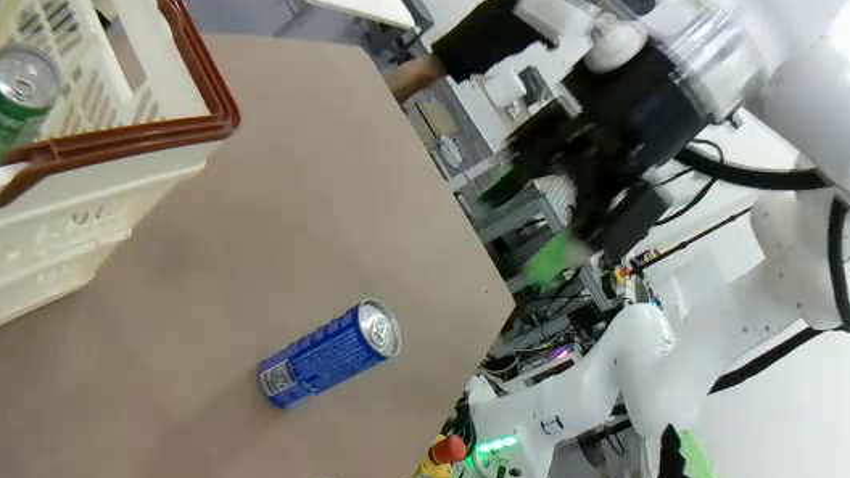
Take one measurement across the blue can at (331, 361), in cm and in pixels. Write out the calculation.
Real size ≈ 4.9 cm
Opposite edges: (314, 331), (343, 381)
Apparent size = sqrt((343 - 314)^2 + (381 - 331)^2) = 58 px
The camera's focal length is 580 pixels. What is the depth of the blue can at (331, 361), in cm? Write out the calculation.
Depth = focal length * real size / apparent size = 580 * 4.9 / 58 = 49.0 cm
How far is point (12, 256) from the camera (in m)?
0.234
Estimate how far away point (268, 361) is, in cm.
51.1
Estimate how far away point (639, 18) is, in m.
0.343
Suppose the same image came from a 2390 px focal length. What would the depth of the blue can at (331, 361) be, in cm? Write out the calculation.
Depth = focal length * real size / apparent size = 2390 * 4.9 / 58 = 201.9 cm
